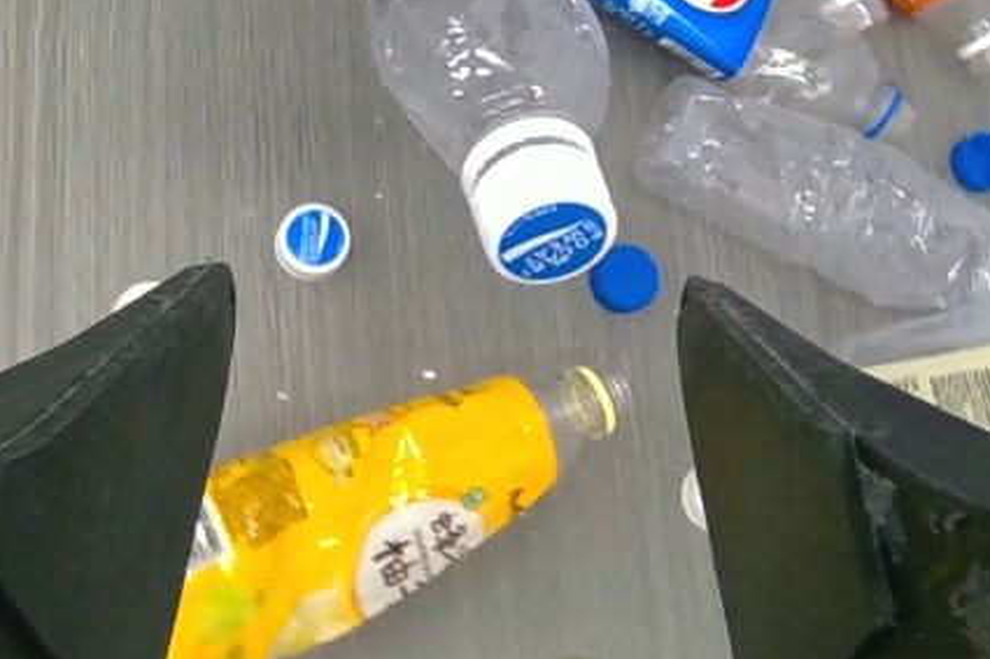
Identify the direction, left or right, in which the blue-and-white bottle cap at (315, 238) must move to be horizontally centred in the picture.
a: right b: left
a
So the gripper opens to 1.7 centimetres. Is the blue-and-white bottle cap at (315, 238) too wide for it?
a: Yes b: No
a
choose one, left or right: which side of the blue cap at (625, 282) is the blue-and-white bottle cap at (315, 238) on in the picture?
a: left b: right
a
